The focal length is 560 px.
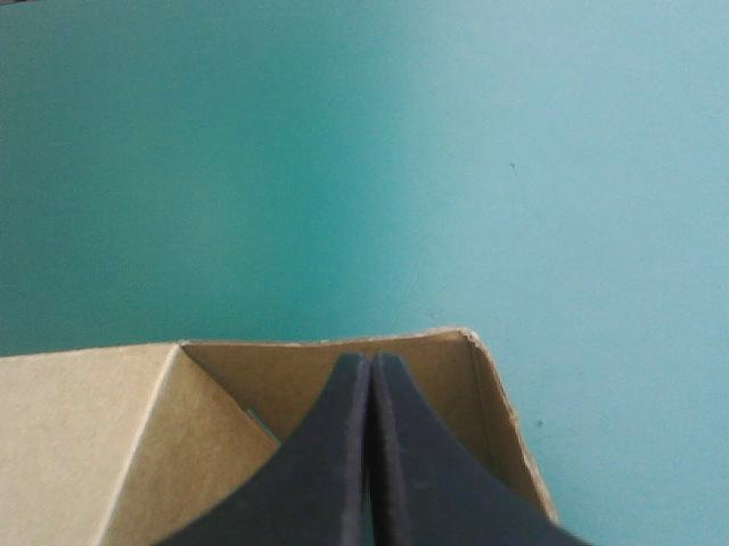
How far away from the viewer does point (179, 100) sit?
0.499 m

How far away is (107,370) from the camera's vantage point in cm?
20.4

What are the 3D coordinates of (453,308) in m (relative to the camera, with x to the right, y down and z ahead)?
(0.059, 0.040, 0.364)

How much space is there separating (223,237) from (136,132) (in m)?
0.147

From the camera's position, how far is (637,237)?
13.98 inches

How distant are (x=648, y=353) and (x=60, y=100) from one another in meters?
0.535

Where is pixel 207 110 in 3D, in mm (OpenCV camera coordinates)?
(-134, -117, 486)

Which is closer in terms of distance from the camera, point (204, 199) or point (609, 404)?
point (609, 404)

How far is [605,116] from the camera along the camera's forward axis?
393 millimetres

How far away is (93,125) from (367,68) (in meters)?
0.254

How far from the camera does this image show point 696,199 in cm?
35.6

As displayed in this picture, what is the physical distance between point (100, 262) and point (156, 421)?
0.297 meters

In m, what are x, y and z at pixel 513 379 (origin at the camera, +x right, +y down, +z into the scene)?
(0.090, 0.080, 0.338)

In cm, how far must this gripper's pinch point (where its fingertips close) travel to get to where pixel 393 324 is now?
24.9

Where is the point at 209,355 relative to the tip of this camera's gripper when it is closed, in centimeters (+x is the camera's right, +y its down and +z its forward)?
(-5.7, 0.7, 8.2)

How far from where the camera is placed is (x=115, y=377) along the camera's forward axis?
201mm

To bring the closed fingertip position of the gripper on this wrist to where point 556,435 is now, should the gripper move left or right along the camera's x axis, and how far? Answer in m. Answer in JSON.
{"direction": "right", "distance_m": 0.108}

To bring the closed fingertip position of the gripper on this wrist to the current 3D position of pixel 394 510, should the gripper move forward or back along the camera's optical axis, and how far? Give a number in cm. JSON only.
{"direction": "back", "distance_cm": 5.5}

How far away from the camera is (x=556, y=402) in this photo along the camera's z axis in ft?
1.076

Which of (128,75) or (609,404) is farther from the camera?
(128,75)

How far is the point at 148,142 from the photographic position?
0.488 metres

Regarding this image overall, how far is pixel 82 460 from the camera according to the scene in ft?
0.588

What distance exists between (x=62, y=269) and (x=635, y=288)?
0.421m

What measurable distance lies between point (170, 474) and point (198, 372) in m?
0.037
